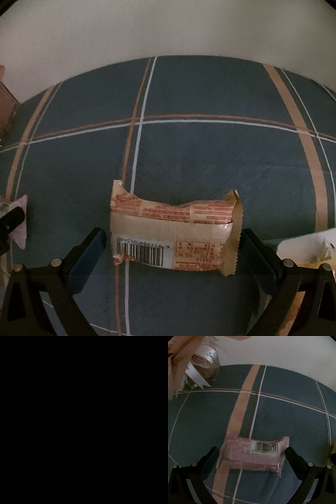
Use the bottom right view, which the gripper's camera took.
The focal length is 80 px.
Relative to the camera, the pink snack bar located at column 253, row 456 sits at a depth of 91 millimeters.
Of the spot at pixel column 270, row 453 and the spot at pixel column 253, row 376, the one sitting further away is the spot at pixel column 253, row 376.
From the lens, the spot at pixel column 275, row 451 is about 93 millimeters away.
